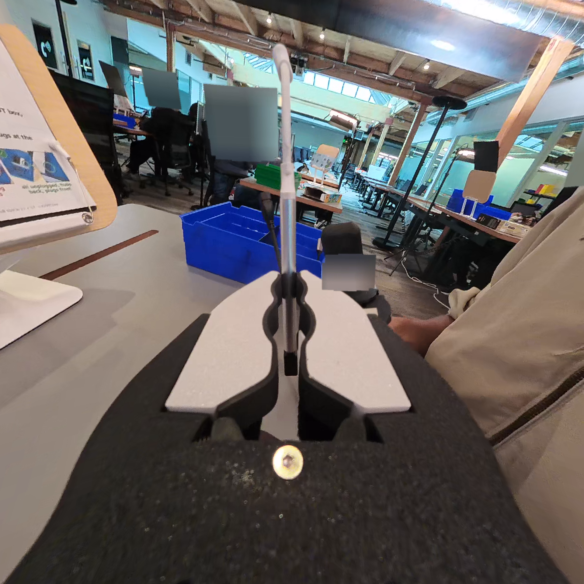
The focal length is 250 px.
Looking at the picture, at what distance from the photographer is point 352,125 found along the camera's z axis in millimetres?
2361

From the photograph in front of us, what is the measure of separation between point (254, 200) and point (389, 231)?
268.4 cm

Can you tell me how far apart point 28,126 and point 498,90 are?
6280 mm

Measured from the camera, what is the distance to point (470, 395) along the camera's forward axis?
0.311 m

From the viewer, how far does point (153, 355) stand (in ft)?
1.009

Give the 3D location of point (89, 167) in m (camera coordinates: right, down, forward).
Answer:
(-0.267, -0.164, 0.324)

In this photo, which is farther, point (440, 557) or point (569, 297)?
point (569, 297)

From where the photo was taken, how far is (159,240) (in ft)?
1.908

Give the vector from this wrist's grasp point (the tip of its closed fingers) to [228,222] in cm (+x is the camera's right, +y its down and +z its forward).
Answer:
(-16.8, -17.6, 50.7)

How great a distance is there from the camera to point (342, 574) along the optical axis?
37 millimetres

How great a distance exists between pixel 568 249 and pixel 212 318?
1.275ft

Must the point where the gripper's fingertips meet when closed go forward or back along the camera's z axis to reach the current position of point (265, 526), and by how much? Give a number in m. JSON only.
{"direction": "back", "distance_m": 0.102}

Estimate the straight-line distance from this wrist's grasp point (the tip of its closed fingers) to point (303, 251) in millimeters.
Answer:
504

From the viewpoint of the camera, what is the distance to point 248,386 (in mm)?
68

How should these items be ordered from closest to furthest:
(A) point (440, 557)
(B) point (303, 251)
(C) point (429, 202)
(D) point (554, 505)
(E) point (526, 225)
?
(A) point (440, 557), (D) point (554, 505), (B) point (303, 251), (E) point (526, 225), (C) point (429, 202)

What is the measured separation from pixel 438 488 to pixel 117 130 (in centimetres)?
375.8

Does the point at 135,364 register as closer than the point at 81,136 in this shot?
Yes

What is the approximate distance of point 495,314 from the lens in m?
0.326

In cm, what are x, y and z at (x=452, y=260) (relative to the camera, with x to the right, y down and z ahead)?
(181.1, -35.2, 276.6)

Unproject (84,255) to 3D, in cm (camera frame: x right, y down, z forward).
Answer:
(-38.4, -6.7, 45.3)

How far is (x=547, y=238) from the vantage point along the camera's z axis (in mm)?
304

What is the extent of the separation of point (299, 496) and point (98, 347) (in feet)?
1.145

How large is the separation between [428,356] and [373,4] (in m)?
4.442

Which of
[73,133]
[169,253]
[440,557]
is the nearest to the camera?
[440,557]

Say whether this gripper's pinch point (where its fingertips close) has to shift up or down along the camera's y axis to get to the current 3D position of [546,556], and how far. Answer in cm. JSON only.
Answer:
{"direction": "down", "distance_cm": 5.4}

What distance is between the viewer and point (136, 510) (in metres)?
0.043

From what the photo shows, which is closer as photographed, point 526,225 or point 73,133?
point 73,133
